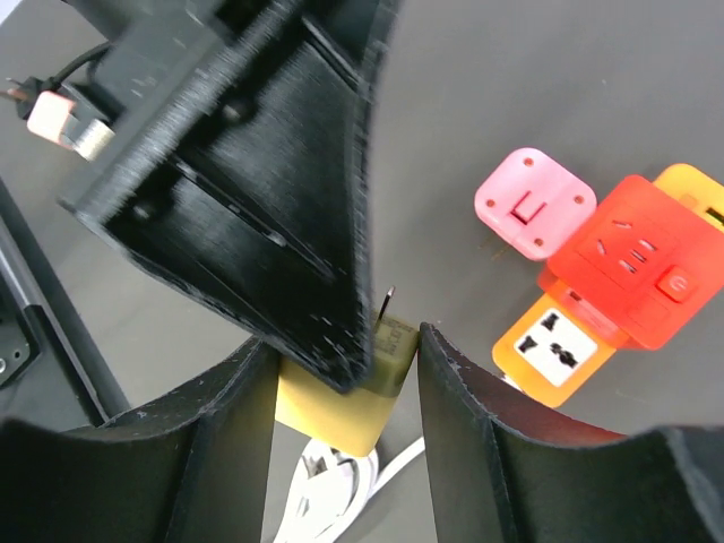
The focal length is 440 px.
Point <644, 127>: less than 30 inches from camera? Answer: yep
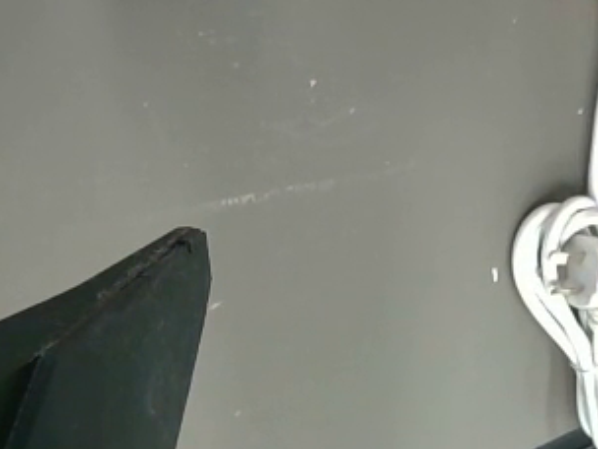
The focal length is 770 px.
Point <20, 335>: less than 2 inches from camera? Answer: nope
